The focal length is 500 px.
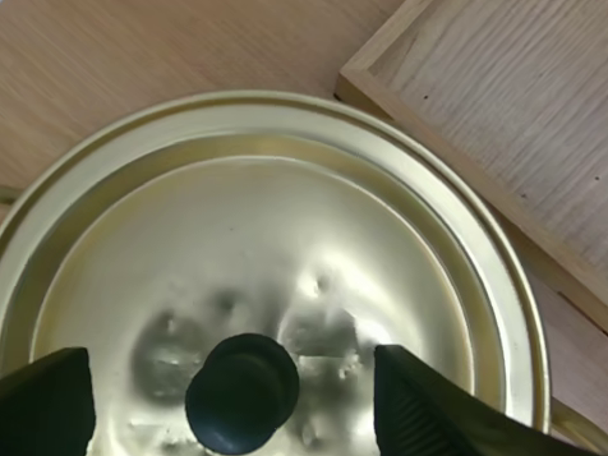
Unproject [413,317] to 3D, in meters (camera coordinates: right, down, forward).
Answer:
(0.032, 0.026, 0.145)

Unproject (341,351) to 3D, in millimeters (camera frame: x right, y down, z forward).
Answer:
(11, 35, 141)

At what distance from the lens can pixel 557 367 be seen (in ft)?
0.698

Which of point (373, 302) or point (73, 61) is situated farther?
point (73, 61)

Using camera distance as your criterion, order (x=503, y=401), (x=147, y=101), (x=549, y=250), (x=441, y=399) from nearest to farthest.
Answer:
(x=441, y=399) < (x=503, y=401) < (x=549, y=250) < (x=147, y=101)

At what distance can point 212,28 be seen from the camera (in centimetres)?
22.7

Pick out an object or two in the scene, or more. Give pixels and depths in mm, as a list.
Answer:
- black knob (240, 394): 113 mm

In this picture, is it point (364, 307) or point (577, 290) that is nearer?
point (364, 307)

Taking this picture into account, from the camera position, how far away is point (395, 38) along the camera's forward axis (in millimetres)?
202

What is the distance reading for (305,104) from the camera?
5.80 inches

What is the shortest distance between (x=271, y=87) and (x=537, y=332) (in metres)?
0.148

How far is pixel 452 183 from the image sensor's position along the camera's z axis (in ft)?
0.481

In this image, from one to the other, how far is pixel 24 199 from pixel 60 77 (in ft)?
0.355

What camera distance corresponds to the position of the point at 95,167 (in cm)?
14.4

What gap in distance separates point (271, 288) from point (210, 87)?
4.73 inches

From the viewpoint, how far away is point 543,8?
0.218 metres

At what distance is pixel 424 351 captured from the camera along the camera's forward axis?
14.4cm

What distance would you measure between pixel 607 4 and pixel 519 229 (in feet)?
0.360
